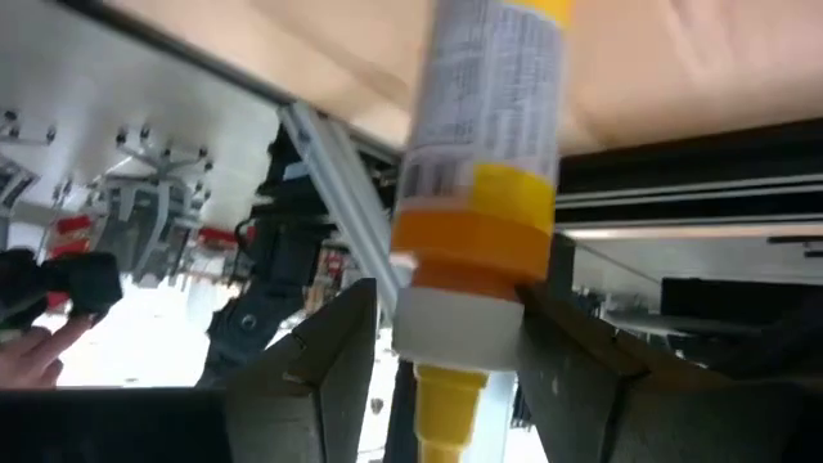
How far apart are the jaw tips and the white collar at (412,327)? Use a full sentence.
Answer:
The straight-line distance between the gripper tips and the white collar at (412,327) is 22 mm.
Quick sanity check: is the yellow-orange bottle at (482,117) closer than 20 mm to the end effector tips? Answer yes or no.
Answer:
No
